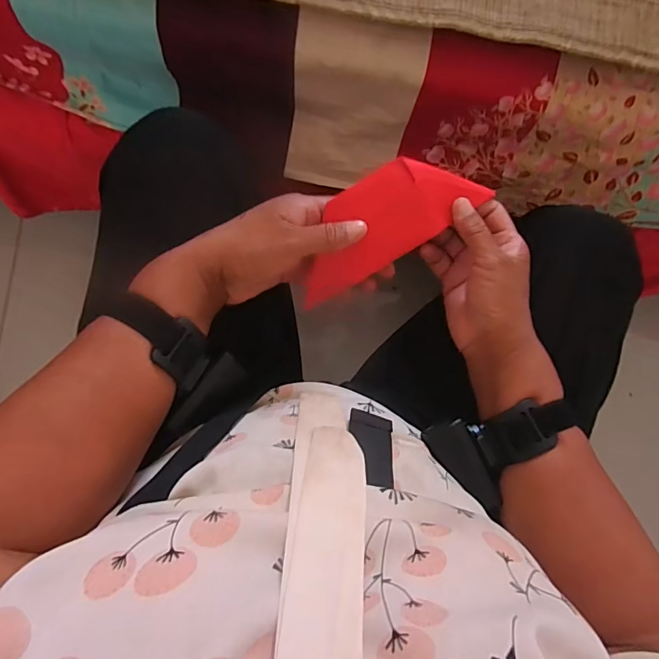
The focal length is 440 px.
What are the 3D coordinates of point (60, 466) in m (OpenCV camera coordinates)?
(-0.144, 0.074, 0.248)

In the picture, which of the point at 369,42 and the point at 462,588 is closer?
the point at 462,588

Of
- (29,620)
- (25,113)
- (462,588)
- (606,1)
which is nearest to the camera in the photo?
(29,620)

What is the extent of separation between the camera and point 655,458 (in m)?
1.009

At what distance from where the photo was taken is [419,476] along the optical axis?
29.2 centimetres

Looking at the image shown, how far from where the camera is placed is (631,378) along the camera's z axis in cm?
102.9

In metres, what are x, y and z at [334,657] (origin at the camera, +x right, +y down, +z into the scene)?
(0.002, 0.126, 0.172)

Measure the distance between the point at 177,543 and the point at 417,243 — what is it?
0.252 meters

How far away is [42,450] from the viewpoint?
0.246 metres

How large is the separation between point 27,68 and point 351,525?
0.512 metres

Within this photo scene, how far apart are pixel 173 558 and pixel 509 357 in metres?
0.242

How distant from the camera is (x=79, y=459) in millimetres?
254

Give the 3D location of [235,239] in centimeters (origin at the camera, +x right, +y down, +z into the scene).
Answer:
(-6.4, -6.2, 30.7)

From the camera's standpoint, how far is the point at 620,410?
1.045m

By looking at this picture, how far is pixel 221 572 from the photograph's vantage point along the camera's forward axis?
0.647ft

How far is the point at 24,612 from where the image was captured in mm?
175

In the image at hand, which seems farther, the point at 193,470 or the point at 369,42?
the point at 369,42

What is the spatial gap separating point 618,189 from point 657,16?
0.511 ft

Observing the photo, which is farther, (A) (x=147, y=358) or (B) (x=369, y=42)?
(B) (x=369, y=42)

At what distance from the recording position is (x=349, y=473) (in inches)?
9.99

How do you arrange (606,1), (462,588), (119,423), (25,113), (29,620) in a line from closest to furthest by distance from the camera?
1. (29,620)
2. (462,588)
3. (119,423)
4. (606,1)
5. (25,113)

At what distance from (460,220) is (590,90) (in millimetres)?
173

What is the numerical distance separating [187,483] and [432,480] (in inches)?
6.14
